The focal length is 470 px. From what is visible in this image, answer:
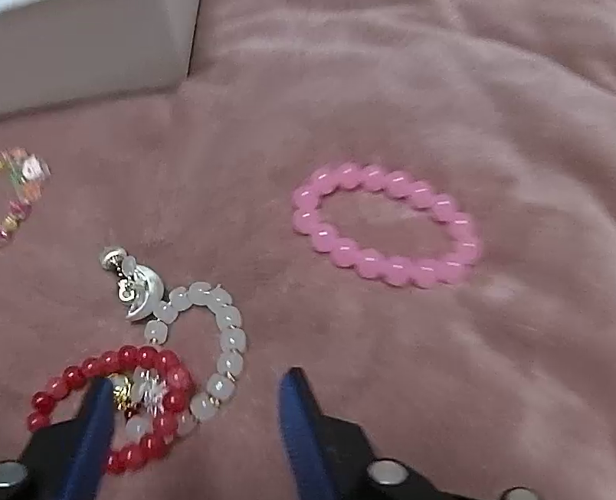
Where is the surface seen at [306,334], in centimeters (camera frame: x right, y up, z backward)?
(0.0, -3.3, -18.1)

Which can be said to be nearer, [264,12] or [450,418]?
[450,418]

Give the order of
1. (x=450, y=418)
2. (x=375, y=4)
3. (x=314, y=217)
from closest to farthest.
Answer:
(x=450, y=418) < (x=314, y=217) < (x=375, y=4)

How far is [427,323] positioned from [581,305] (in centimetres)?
6.7

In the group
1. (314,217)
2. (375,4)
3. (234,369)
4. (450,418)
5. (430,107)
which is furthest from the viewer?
(375,4)

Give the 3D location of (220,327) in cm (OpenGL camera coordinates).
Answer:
(-3.6, -3.2, -18.9)

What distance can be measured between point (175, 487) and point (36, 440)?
0.279 feet

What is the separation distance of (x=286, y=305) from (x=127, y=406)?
7.7cm

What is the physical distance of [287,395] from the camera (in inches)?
4.43

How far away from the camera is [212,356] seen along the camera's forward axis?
0.597ft

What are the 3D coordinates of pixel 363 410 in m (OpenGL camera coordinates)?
(0.021, -0.056, -0.160)

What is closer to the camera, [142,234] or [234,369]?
[234,369]

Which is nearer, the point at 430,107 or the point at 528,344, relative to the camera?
the point at 528,344

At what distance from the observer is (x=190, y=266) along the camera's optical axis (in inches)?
8.17

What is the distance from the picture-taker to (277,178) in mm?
224

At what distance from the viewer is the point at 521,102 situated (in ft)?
0.743

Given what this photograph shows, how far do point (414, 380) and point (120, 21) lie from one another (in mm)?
243

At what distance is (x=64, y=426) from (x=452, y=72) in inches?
9.79

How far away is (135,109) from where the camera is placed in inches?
10.49

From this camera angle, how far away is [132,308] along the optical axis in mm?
200

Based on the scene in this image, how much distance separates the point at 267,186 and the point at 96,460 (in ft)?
0.523

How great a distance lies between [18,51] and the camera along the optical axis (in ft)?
0.788

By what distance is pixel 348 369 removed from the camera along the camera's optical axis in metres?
0.170
